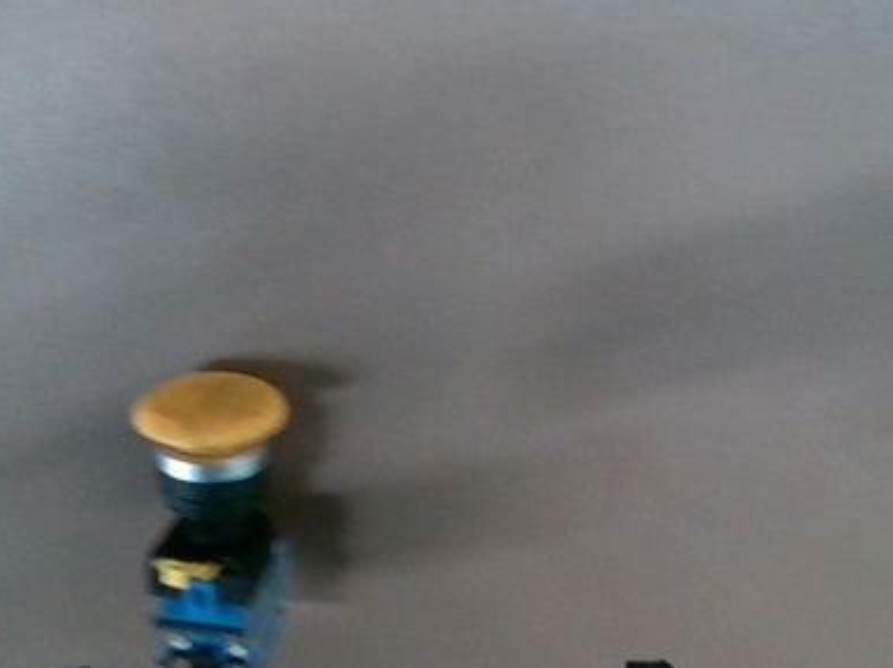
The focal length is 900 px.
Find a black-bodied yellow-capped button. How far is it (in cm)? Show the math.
Location: (216, 414)
Opposite edges: (131, 415), (288, 415)
Span in pixels = 288 − 131 = 157 px
True span ≈ 4.0 cm
Depth = focal length × true span / span in pixels = 900 × 4.0 / 157 = 22.9 cm
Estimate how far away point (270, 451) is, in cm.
26.1
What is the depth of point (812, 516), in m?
0.25
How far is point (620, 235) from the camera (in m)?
0.22
